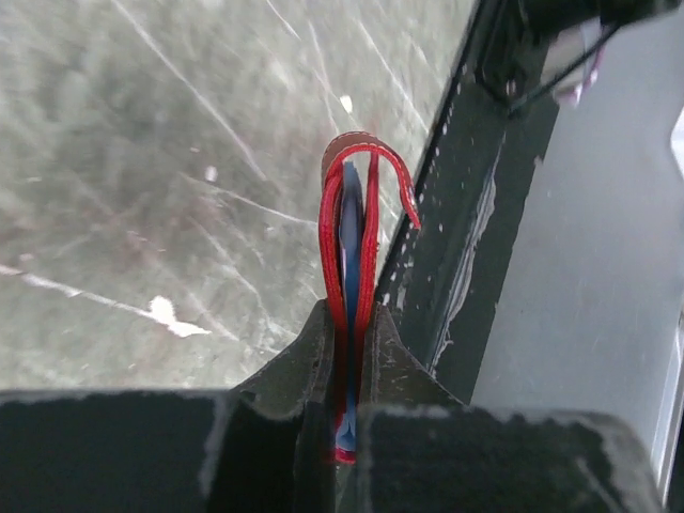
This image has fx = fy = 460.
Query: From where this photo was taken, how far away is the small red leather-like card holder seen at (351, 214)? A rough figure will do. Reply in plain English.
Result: It's roughly 128 mm from the lens.
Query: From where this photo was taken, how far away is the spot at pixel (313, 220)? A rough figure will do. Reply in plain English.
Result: It's roughly 304 mm from the lens.
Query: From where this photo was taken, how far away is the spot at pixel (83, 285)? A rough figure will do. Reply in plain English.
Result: It's roughly 237 mm from the lens.
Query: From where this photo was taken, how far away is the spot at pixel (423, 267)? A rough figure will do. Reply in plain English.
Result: It's roughly 353 mm from the lens.
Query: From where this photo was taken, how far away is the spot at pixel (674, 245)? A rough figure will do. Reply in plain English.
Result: It's roughly 599 mm from the lens.
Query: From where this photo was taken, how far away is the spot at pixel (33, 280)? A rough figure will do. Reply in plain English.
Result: It's roughly 227 mm from the lens.
